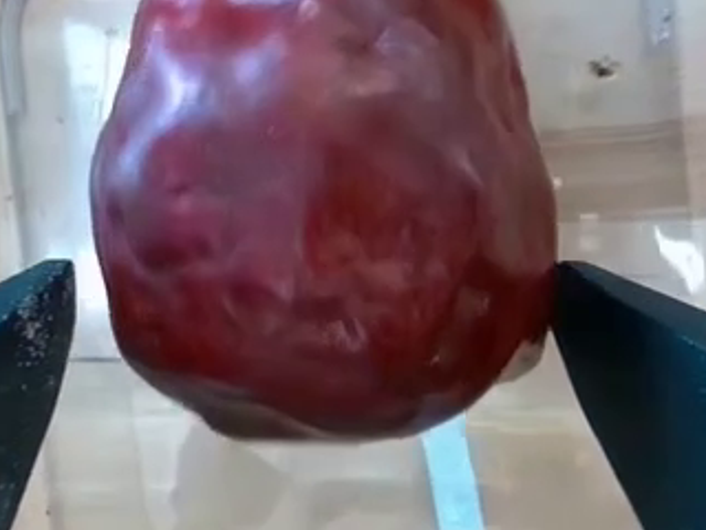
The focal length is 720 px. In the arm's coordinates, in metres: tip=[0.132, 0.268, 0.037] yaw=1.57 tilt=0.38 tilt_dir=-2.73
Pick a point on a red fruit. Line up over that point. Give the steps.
Red fruit: pixel (325, 221)
Spot straight below the gripper: (324, 293)
Gap right in the picture ~ 0.002 m
Gap up in the picture ~ 0.013 m
Picture right, in the arm's axes = (cos(yaw), sin(yaw)) = (cos(1.57), sin(1.57)) = (0.001, 1.000)
Picture up, in the arm's axes = (-sin(yaw), cos(yaw)) = (-1.000, 0.001)
Move = gap right * picture right + gap up * picture up = 0.002 * (0.001, 1.000) + 0.013 * (-1.000, 0.001) = (-0.013, 0.002) m
New position = tip + move = (0.132, 0.268) + (-0.013, 0.002) = (0.119, 0.270) m
Length of the move = sqrt((-0.013)**2 + 0.002**2) = 0.013 m
Lined up already (within 0.02 m)? 0.013 < 0.02, so yes
